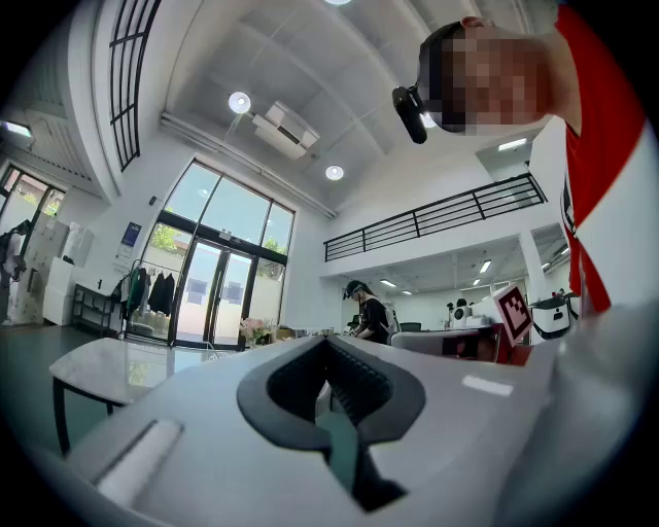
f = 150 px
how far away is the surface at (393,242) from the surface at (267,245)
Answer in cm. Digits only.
360.7
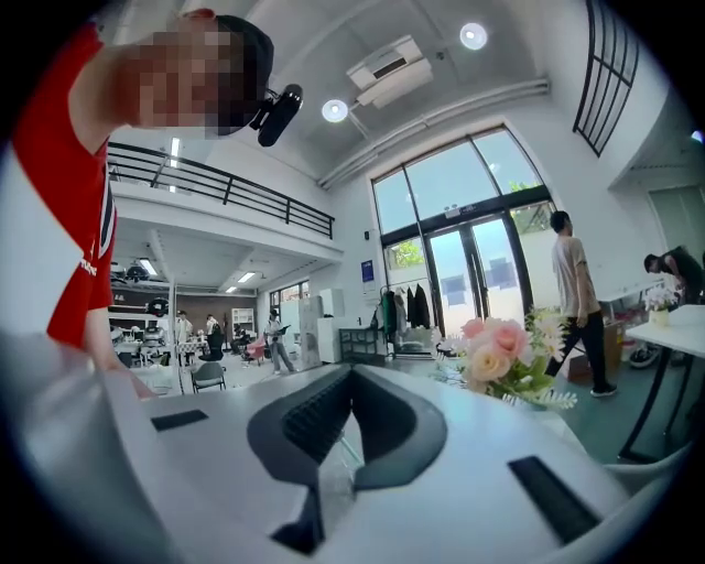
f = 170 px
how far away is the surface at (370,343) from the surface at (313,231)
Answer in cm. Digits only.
291.0
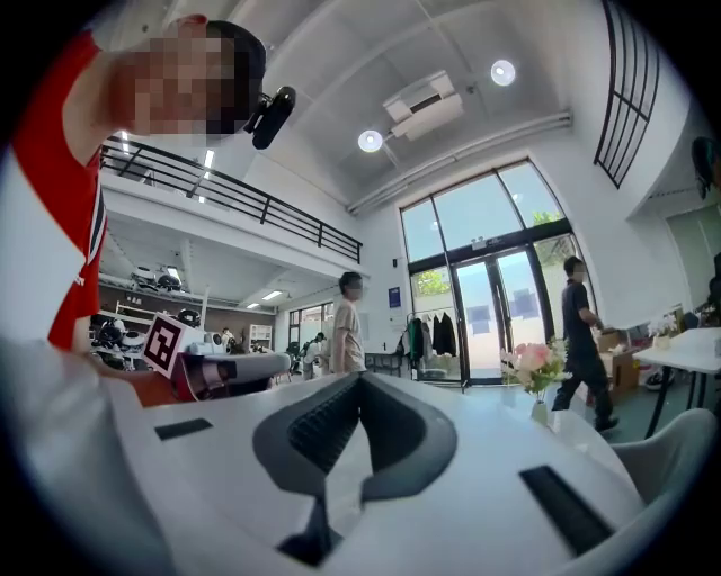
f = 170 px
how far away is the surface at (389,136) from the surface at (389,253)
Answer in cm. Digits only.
280.1
